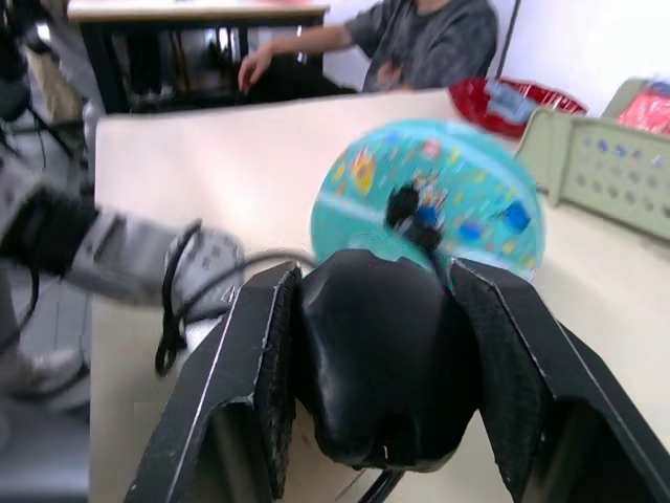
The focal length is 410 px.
Does pixel column 421, row 81 appear deeper in the image than pixel column 397, row 353? Yes or no?
yes
How far off is pixel column 376, row 57 from whoever took this picture (centimetres)?
127.5
Where along the depth axis is pixel column 455, row 357, counting from the camera (centimetres)?
7.5
Given 4 cm, is pixel column 494, row 377 nearer the camera than that? Yes or no?
no
